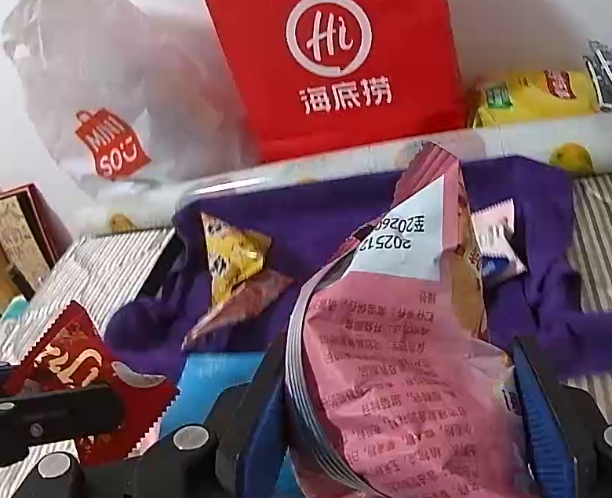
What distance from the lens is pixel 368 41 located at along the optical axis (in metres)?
0.42

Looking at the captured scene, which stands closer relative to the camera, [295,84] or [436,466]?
[436,466]

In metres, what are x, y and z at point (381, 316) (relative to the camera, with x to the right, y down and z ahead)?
(0.015, 0.014, 0.097)

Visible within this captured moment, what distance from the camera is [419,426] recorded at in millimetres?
82

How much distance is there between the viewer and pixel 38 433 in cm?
14.5

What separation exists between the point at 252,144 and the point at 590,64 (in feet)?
1.34

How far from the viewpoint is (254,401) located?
94 mm

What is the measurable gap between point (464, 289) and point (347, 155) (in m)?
0.36

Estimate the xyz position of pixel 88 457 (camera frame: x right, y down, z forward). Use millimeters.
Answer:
(-90, 82, 166)

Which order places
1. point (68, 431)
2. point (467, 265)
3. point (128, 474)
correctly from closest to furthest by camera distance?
point (128, 474) < point (467, 265) < point (68, 431)

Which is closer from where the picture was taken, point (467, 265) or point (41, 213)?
point (467, 265)

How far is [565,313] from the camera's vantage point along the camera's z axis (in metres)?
0.24

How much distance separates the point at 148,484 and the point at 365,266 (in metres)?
0.06

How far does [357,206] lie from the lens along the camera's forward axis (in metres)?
0.45

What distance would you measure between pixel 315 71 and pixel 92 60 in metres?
0.24

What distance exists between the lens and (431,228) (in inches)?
4.02

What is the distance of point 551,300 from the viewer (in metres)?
0.26

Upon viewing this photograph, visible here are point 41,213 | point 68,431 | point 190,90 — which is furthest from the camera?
point 41,213

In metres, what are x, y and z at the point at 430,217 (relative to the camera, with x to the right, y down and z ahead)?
(0.027, -0.007, 0.103)

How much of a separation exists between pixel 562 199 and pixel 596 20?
0.892 feet

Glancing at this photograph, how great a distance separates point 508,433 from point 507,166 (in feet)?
1.12

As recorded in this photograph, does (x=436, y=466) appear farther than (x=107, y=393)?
No

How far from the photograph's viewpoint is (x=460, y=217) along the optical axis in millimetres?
104
